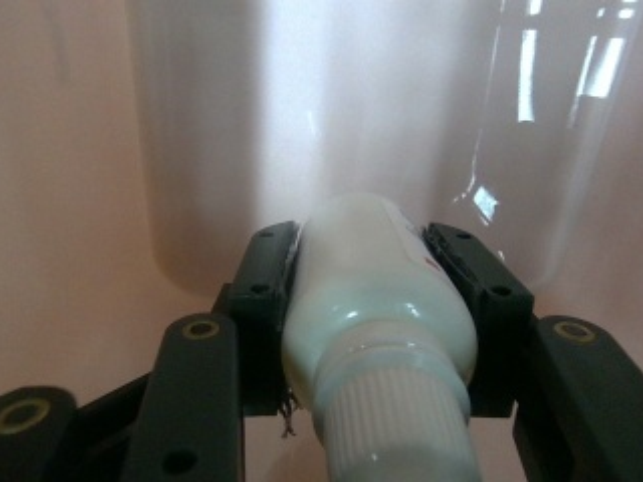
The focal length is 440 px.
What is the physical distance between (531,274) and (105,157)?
143 millimetres

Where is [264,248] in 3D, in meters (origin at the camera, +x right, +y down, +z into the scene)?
(-0.013, 0.002, 0.096)

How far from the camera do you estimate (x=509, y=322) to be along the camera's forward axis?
77 millimetres

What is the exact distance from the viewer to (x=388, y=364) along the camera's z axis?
0.063m

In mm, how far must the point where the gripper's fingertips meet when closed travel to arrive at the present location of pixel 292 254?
21

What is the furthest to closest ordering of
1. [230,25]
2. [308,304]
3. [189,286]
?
1. [189,286]
2. [230,25]
3. [308,304]

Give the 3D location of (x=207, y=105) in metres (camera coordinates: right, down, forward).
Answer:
(-0.033, -0.039, 0.126)

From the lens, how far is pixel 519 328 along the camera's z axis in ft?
0.253

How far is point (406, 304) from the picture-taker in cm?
7.1

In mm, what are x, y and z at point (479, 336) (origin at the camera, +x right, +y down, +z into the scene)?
(28, 17, 77)

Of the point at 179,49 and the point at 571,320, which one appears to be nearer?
the point at 571,320

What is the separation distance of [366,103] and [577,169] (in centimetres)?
6.9

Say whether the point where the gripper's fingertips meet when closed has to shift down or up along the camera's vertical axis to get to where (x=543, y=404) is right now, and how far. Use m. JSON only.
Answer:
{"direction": "down", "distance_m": 0.017}

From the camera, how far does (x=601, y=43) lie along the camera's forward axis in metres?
0.120

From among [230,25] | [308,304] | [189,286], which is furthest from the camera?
[189,286]

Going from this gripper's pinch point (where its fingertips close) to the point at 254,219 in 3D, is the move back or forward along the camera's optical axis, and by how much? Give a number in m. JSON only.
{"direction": "forward", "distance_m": 0.030}

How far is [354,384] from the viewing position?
0.062 metres

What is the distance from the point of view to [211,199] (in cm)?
13.9

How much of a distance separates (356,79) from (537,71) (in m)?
0.051

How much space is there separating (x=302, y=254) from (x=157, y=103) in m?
0.069

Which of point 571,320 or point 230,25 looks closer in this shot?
point 571,320

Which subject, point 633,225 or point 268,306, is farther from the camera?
point 633,225

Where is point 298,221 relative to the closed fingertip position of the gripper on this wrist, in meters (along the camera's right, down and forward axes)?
(-0.015, -0.015, 0.030)

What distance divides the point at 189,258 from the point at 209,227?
0.045ft

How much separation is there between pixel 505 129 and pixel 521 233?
1.43 inches

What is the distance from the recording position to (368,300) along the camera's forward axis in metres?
0.072

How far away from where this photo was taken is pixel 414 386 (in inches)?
2.36
